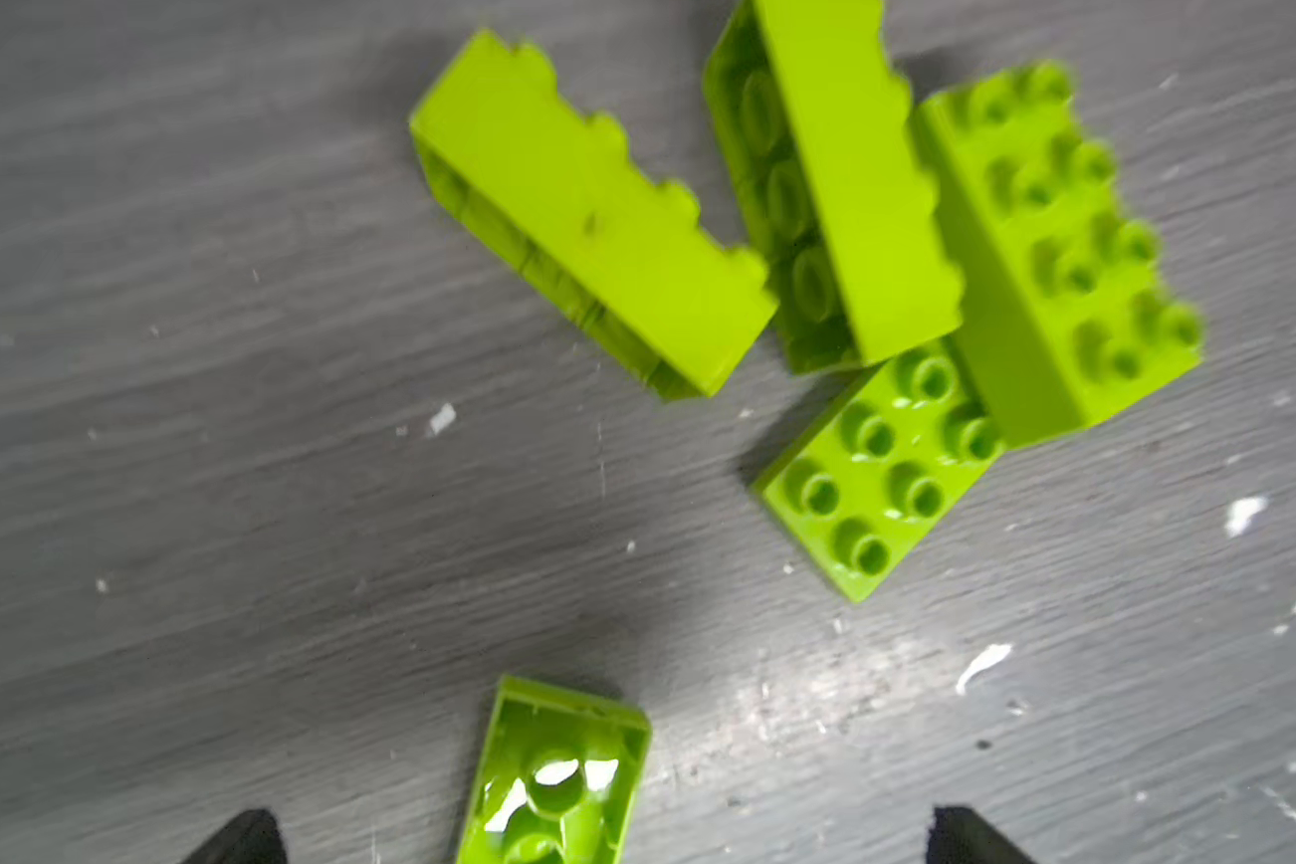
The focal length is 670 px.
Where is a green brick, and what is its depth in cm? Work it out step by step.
Location: (530, 166)
Endpoints: (439, 79), (739, 359)
Size in pixels = sqrt((739 - 439)^2 + (359 - 79)^2) = 410 px
Physical size: about 6.4 cm
Depth = focal length * physical size / size in pixels = 670 * 6.4 / 410 = 10.5 cm
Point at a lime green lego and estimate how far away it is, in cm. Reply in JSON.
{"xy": [563, 756], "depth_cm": 13.4}
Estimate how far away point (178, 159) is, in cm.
13.0
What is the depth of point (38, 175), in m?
0.127
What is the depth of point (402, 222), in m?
0.136
